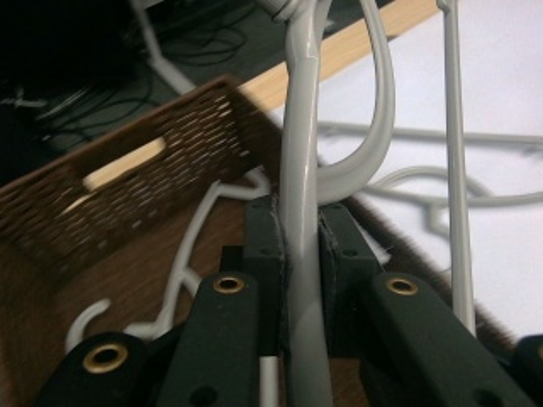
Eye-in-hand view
The estimated depth of pixel column 106, row 238 from the camera is 15.6 in.
The actual distance between pixel column 523, row 65 and pixel column 355, row 99 is close to 9.5 in.
Measured from the camera, the closer of pixel column 83, row 63 and pixel column 523, row 65 is pixel column 523, row 65.
Relative to the camera, pixel column 355, row 99 sits at a depth of 20.1 in.
Pixel column 44, row 90 is at a depth of 56.6 in.
Pixel column 83, row 63 lies at a distance from pixel column 331, row 238 of about 65.3 in.
By my estimate, pixel column 331, row 238 is 3.4 in from the camera.
